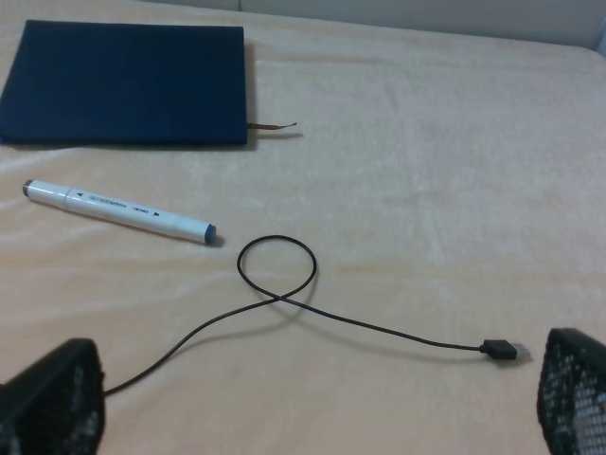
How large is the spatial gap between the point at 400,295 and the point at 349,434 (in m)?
0.112

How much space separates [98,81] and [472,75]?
14.69 inches

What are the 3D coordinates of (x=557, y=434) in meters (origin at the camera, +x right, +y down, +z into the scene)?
(0.048, 0.039, 0.111)

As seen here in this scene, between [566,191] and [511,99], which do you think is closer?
[566,191]

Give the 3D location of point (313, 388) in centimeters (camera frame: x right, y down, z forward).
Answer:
(0.6, 10.3, 37.3)

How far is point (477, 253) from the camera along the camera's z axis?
17.96 inches

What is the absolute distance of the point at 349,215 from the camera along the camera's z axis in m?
0.470

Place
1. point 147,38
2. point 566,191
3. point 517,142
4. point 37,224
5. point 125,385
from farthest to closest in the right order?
point 147,38, point 517,142, point 566,191, point 37,224, point 125,385

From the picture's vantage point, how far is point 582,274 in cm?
45.2

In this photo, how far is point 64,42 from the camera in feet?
1.872

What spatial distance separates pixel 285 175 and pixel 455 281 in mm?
165

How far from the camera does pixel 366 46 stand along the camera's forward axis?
2.060ft

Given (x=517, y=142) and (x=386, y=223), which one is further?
(x=517, y=142)

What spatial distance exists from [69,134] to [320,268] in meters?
0.244

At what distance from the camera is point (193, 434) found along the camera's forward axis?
0.348 m

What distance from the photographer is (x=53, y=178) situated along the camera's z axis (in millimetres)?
469

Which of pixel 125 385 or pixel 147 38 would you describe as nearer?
pixel 125 385

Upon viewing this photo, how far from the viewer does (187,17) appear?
2.080 feet

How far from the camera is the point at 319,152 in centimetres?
51.5

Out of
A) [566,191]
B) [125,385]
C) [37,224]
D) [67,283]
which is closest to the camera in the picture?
[125,385]

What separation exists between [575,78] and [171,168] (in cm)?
43.6

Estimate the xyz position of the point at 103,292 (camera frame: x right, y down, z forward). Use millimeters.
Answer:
(-141, 45, 405)

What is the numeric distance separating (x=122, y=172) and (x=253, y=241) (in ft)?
0.423
